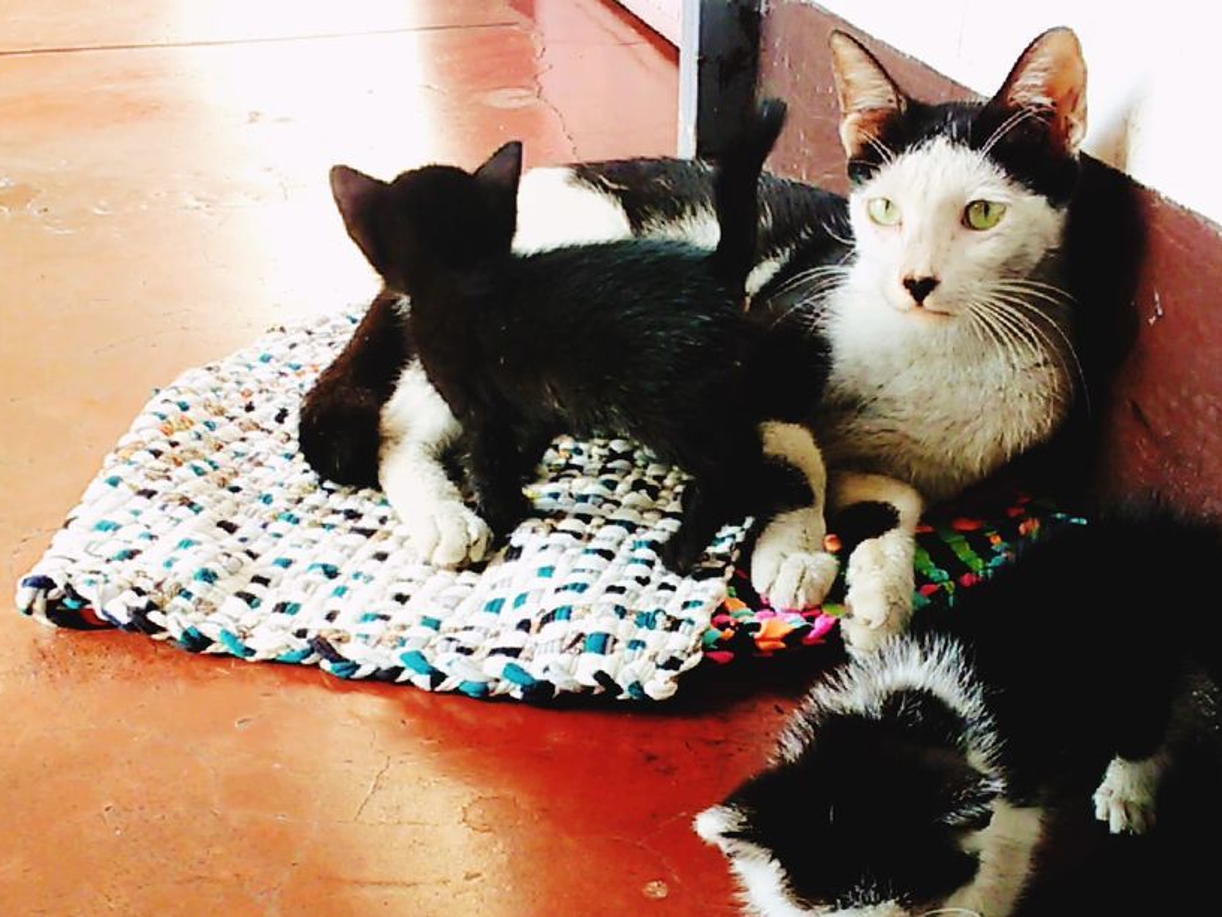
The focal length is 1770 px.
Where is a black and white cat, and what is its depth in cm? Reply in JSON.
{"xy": [833, 299], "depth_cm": 93.0}
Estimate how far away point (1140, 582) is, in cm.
71.3
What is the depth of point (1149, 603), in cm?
71.1
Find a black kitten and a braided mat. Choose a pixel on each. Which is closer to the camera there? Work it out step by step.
Black kitten: pixel (986, 754), depth ≈ 66.7 cm
Braided mat: pixel (400, 614), depth ≈ 86.7 cm
Comparison: 66.7 < 86.7
Closer: black kitten
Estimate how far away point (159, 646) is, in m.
0.864
